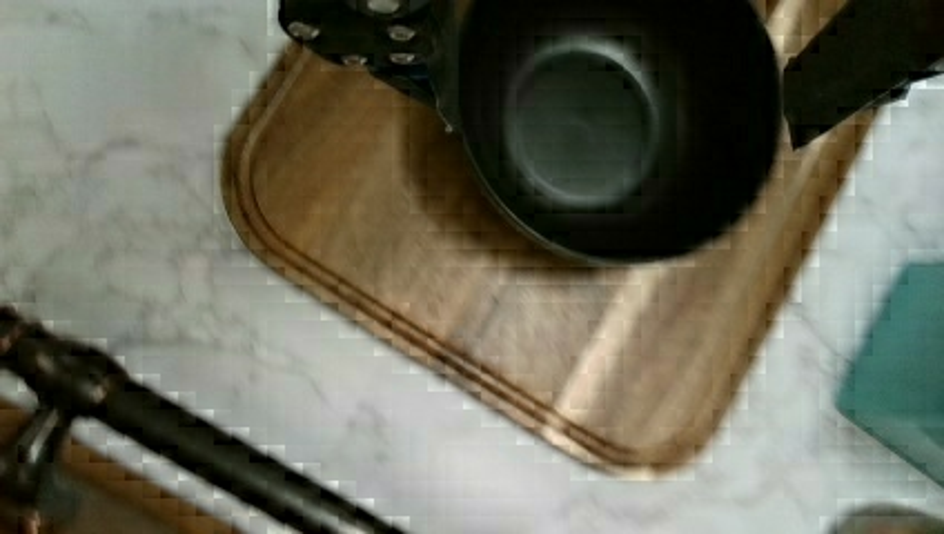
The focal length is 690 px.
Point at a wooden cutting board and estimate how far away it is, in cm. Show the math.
Pixel: (604, 352)
Edge pixels: (241, 234), (782, 297)
Apparent span = √((782 − 241)² + (297 − 234)²) = 545 px
Real span ≈ 30.9 cm
Depth = focal length × real span / apparent span = 690 × 30.9 / 545 = 39.1 cm
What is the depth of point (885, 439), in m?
0.425
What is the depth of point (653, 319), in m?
0.394
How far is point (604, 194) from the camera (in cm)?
39.1
